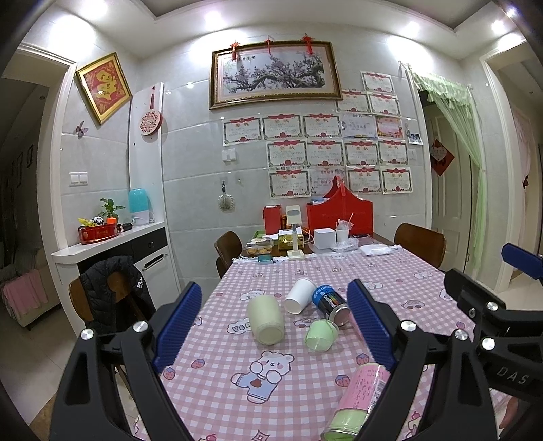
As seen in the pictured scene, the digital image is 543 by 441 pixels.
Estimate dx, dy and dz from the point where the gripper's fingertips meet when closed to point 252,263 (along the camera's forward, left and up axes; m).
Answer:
(0.787, 0.091, -0.127)

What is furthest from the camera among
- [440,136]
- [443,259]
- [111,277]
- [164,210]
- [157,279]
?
[443,259]

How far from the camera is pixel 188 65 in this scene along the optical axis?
124.9cm

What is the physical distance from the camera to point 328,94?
1246mm

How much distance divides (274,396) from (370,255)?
754 millimetres

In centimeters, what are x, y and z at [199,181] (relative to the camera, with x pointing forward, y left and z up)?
(143.7, 53.9, 32.5)

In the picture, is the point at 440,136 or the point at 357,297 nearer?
the point at 357,297

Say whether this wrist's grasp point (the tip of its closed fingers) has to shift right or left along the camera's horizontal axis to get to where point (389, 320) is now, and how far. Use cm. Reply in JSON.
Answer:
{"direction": "right", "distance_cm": 5.1}

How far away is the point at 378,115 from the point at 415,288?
4.281ft

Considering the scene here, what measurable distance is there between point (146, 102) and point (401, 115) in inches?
81.80

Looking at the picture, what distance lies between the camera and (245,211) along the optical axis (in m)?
1.457

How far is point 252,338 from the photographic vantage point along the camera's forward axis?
0.425 meters

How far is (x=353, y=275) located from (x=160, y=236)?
4.429 ft

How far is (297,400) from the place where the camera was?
251 millimetres

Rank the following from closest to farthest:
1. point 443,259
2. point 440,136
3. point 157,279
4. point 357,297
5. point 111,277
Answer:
point 357,297 < point 111,277 < point 157,279 < point 440,136 < point 443,259

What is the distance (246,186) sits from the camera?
4.679ft

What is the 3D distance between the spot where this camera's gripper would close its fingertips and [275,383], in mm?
292

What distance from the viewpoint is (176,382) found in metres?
0.279

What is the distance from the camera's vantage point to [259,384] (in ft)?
0.954

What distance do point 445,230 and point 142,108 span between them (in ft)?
10.783

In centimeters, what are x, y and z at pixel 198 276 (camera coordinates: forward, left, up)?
(157.0, 59.8, -40.4)

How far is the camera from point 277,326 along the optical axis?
39.0 centimetres

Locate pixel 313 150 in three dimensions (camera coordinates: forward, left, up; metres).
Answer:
(1.354, -0.272, 0.520)

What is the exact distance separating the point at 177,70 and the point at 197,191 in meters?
1.107

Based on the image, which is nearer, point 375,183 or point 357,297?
point 357,297

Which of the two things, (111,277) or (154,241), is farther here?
(154,241)

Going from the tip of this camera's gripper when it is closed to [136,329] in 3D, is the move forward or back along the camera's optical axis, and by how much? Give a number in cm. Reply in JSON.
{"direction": "back", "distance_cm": 6.6}
